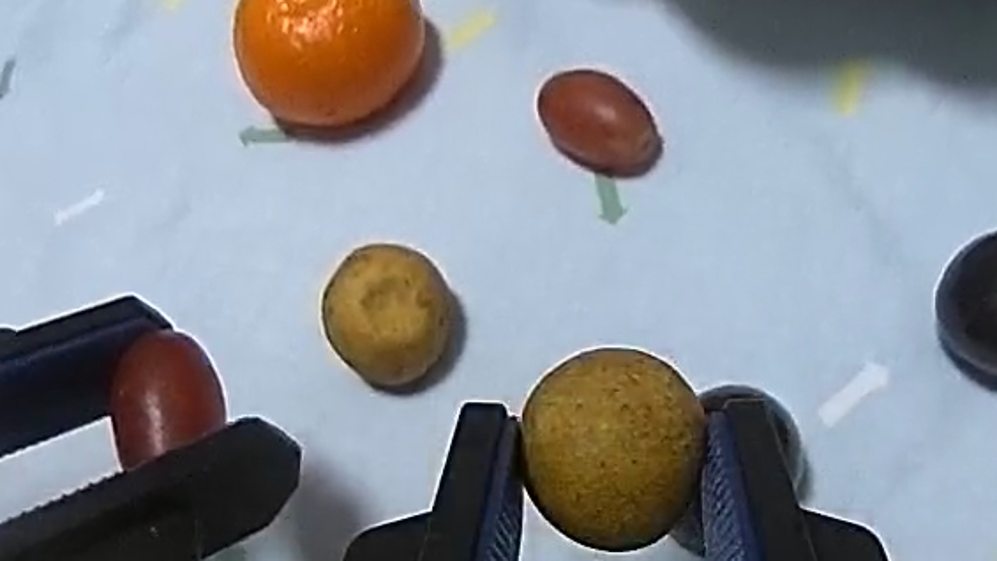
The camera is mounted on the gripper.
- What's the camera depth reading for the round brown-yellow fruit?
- The camera is 11.1 cm from the round brown-yellow fruit.
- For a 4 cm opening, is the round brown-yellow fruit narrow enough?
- Yes.
